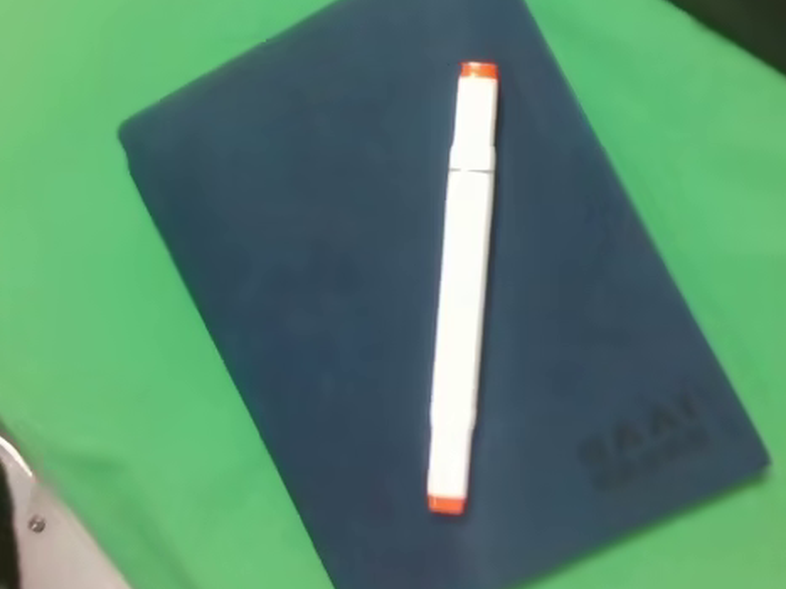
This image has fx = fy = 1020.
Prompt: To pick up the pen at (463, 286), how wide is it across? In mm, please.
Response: 16

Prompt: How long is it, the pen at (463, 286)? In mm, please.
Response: 164

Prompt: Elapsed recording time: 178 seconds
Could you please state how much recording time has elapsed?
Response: The elapsed recording time is 178 seconds.

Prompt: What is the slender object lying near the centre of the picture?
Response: A white marker with orange ends.

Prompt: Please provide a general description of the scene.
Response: A white marker with orange ends lies on a dark blue notebook, which rests at an angle on a green surface. Faint lettering appears on the notebook's cover, and part of a pale object with a screw is visible at the lower left edge.

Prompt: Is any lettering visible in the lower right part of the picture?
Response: Yes, faint dark lettering.

